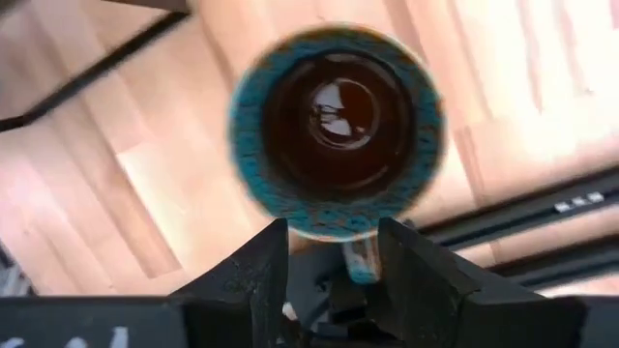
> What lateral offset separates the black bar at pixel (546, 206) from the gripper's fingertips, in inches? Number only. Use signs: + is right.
6.7
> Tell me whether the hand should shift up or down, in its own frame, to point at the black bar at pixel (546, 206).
down
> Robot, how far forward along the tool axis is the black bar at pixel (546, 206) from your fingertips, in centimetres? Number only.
11.6
